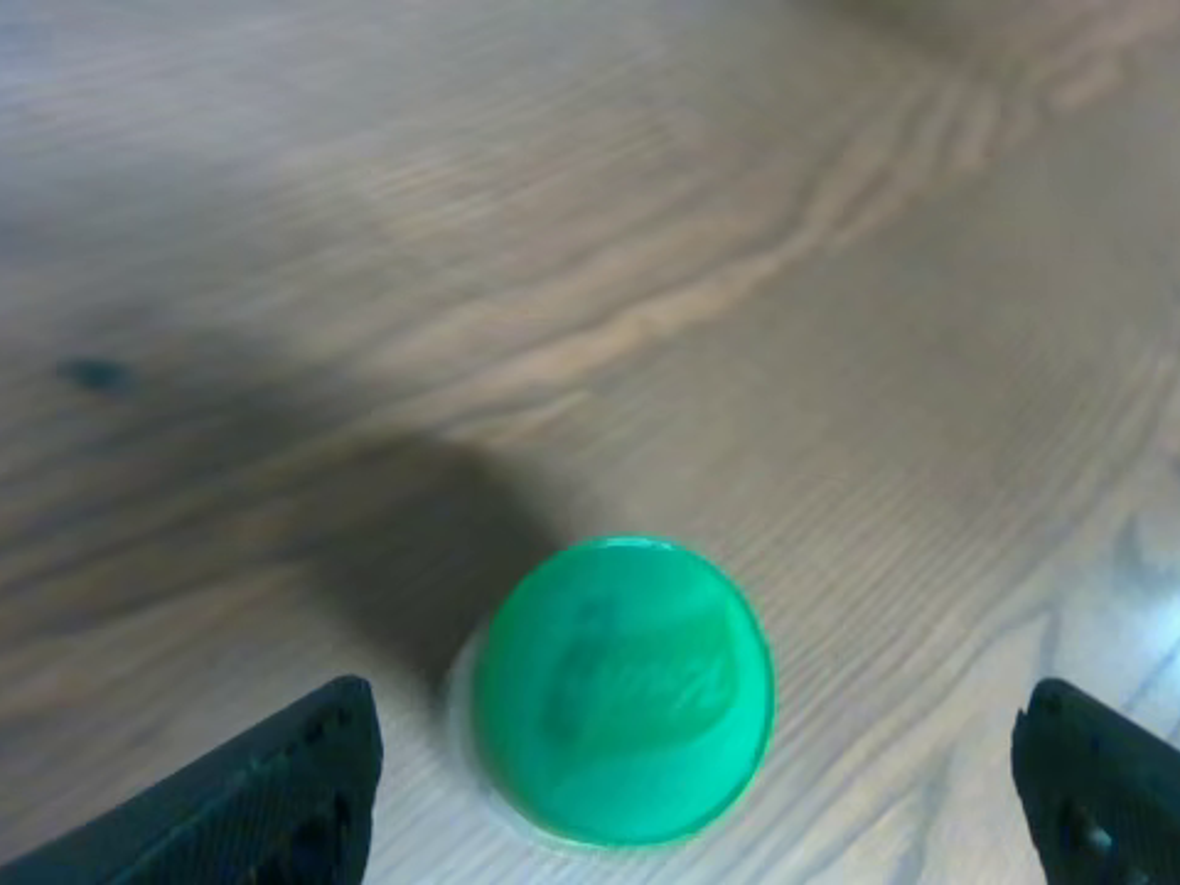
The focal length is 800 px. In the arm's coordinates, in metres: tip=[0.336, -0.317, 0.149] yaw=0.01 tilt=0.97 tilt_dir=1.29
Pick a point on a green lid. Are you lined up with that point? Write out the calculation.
Green lid: pixel (623, 677)
Where the gripper would land if it went straight down: (542, 765)
Offset right in the picture ≈ 0.015 m
Offset up in the picture ≈ 0.018 m
Picture right, in the arm's axes = (cos(yaw), sin(yaw)) = (cos(0.01), sin(0.01)) = (1.000, 0.010)
Picture up, in the arm's axes = (-sin(yaw), cos(yaw)) = (-0.010, 1.000)
Move = offset right · picture right + offset up · picture up = 0.015 · (1.000, 0.010) + 0.018 · (-0.010, 1.000) = (0.015, 0.018) m
New position = tip + move = (0.336, -0.317) + (0.015, 0.018) = (0.351, -0.299) m
Length of the move = √(0.015² + 0.018²) = 0.023 m
Lined up (within 0.02 m)? 0.023 ≥ 0.02, so no
